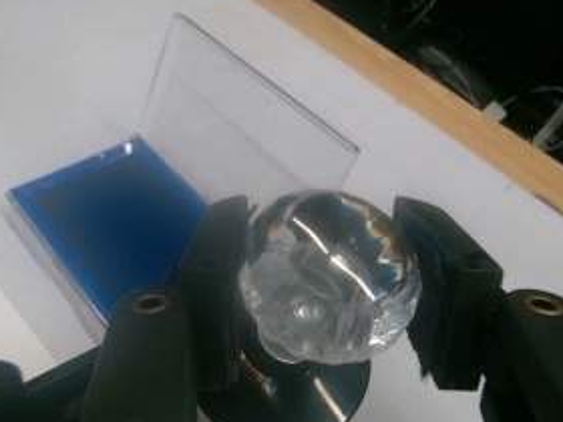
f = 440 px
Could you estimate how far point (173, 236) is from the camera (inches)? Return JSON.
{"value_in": 9.7}

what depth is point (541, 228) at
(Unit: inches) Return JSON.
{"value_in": 12.8}

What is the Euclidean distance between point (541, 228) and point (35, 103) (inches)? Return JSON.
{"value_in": 15.1}

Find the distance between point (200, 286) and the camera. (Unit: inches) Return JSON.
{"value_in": 2.9}

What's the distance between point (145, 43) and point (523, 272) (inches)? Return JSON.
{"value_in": 13.9}

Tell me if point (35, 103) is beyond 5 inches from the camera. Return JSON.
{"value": true}

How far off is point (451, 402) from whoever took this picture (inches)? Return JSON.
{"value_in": 8.9}

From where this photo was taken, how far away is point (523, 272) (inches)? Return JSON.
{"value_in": 11.6}

